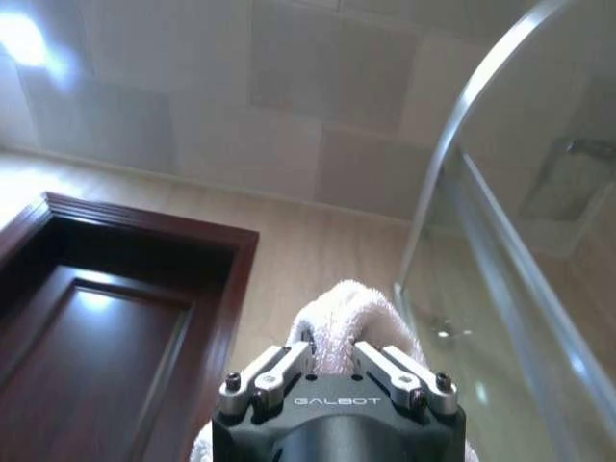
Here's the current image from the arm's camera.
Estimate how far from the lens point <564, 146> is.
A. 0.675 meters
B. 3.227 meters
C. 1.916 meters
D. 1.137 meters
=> A
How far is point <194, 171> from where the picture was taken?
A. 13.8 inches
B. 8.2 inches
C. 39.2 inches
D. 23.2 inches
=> C
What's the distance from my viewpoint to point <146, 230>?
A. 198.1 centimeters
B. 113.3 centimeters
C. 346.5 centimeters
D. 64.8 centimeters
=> D
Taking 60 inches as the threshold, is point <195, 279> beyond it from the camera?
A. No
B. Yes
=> A
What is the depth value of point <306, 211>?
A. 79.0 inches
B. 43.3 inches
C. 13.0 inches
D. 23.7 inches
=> B
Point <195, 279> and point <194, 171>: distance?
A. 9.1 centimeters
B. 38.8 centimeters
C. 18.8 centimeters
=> B
